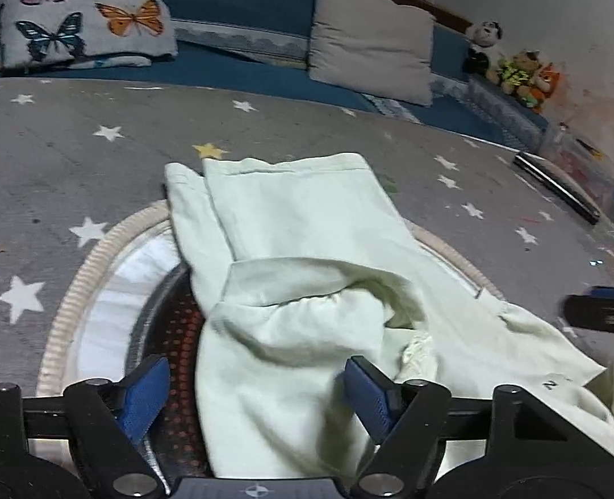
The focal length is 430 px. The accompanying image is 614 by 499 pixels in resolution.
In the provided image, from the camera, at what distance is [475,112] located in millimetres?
1883

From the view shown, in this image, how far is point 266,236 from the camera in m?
0.261

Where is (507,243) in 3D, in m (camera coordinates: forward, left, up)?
(0.367, -0.189, 0.006)

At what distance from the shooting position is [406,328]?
0.184 metres

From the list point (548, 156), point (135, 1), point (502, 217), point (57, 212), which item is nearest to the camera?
point (57, 212)

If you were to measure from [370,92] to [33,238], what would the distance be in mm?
1636

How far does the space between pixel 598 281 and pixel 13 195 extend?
0.544 meters

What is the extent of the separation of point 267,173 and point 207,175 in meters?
0.046

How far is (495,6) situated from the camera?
1.888 meters

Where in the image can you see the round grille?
(175, 362)

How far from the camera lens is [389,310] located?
0.183m

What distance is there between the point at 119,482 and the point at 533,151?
187.0 centimetres

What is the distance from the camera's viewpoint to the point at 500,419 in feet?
0.263

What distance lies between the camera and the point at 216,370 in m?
0.164

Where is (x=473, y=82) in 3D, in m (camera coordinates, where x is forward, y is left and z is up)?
(1.880, -0.846, 0.826)

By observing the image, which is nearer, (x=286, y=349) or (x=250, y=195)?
(x=286, y=349)

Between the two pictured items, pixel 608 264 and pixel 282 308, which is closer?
pixel 282 308

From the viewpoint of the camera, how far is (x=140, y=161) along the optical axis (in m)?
0.283
